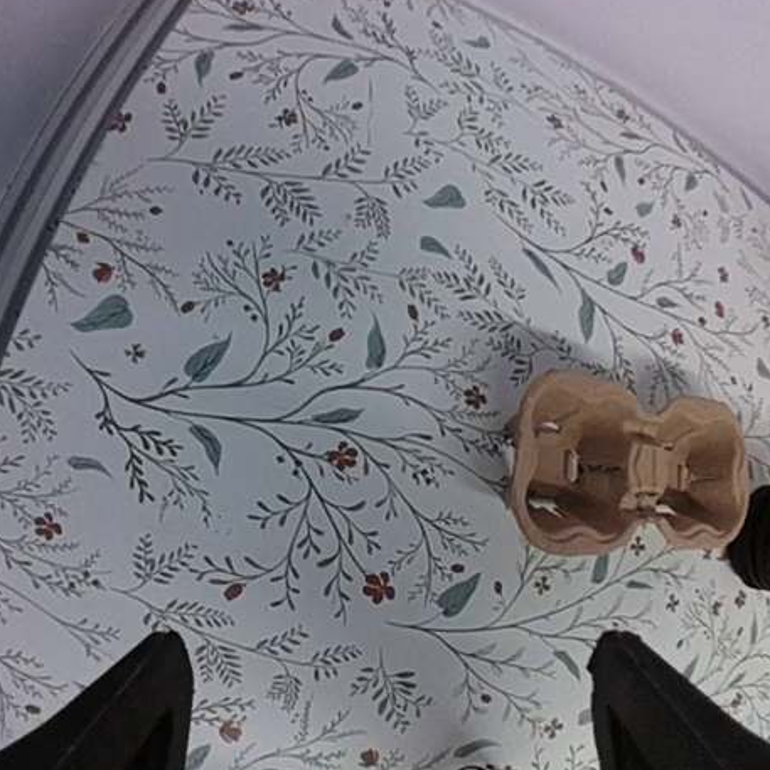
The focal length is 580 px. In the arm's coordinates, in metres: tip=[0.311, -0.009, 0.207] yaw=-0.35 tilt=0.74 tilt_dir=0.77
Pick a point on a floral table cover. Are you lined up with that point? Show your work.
Floral table cover: at (363, 211)
Going straight down, the gripper lands at: (245, 553)
Error right in the picture ≈ 0.063 m
Error up in the picture ≈ 0.204 m
Picture right, in the arm's axes = (cos(yaw), sin(yaw)) = (cos(-0.35), sin(-0.35)) = (0.939, -0.343)
Picture up, in the arm's axes = (-sin(yaw), cos(yaw)) = (0.343, 0.939)
Move = error right × picture right + error up × picture up = 0.063 × (0.939, -0.343) + 0.204 × (0.343, 0.939) = (0.129, 0.170) m
Target = tip + move = (0.311, -0.009) + (0.129, 0.170) = (0.440, 0.161) m
Distance to move = √(0.129² + 0.170²) = 0.213 m
Lined up (within 0.02 m)? 0.213 ≥ 0.02, so no
